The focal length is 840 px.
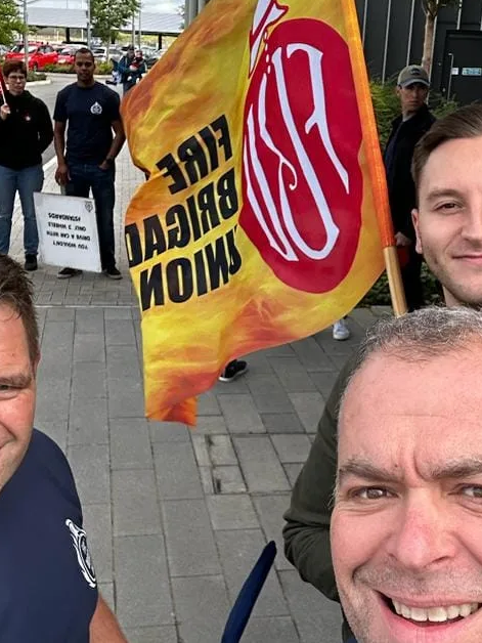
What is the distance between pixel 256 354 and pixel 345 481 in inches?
225

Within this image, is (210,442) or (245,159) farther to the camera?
(210,442)

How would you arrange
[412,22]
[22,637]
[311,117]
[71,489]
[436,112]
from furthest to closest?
1. [412,22]
2. [436,112]
3. [311,117]
4. [71,489]
5. [22,637]

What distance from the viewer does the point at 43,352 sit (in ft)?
22.1

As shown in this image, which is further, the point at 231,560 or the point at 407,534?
the point at 231,560

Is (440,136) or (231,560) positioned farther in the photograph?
(231,560)

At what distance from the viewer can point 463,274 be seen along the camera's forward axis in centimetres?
193

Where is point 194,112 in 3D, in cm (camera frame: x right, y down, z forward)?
(-16, -73, 289)

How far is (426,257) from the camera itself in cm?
206

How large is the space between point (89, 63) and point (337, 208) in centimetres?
674

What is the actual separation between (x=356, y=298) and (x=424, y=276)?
677 cm

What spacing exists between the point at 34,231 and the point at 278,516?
5.58 m

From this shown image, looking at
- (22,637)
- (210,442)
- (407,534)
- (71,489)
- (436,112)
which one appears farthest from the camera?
(436,112)

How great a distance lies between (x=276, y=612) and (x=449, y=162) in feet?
7.90

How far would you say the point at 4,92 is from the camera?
8.27 m

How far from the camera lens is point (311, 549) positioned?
1930 millimetres

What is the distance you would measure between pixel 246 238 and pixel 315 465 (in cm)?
95

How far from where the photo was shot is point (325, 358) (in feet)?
22.4

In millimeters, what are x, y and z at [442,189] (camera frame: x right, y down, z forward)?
(490, -320, 2017)

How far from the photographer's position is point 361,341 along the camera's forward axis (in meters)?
1.39

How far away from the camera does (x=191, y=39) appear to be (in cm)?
291

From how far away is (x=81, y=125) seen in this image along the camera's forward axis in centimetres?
842

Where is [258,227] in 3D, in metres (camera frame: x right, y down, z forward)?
(0.05, -0.29, 2.60)
